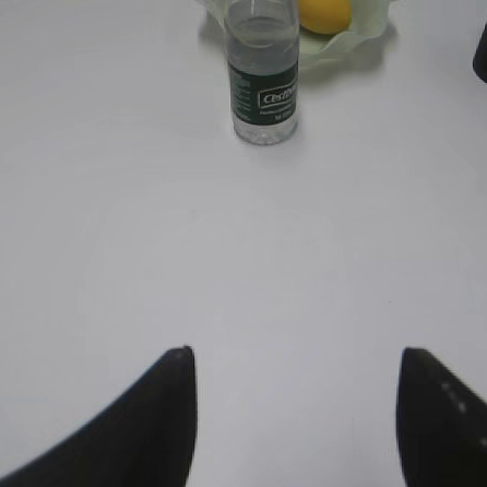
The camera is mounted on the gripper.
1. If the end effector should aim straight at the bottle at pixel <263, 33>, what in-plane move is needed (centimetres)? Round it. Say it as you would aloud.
two centimetres left and eight centimetres up
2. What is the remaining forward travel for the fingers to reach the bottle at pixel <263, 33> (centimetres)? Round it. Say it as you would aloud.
thirty-three centimetres
